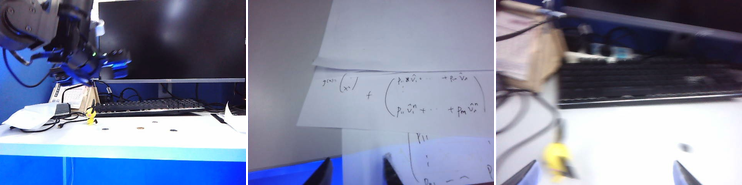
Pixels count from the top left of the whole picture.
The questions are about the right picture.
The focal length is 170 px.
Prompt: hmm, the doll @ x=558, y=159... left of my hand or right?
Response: Left

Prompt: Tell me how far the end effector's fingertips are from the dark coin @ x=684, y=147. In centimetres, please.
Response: Approx. 23.8 centimetres

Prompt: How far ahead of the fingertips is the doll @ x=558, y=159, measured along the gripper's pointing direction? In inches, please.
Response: Approx. 2.9 inches

